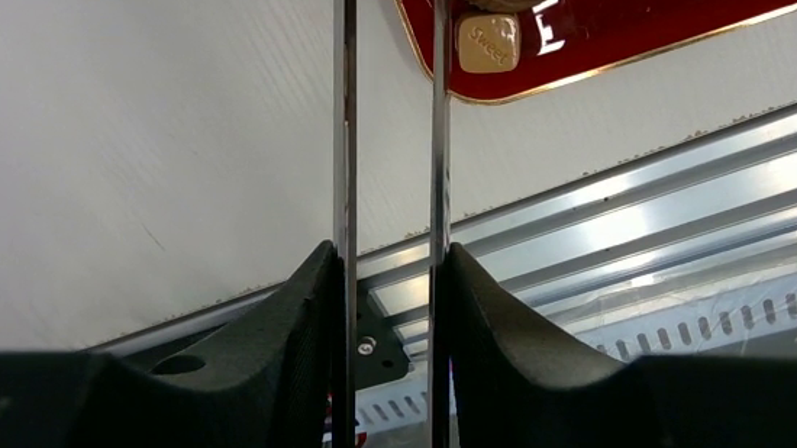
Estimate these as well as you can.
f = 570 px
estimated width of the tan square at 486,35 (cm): 2.5
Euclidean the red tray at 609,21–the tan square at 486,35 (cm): 5.0
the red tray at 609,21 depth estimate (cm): 22.6
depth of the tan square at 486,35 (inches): 8.9
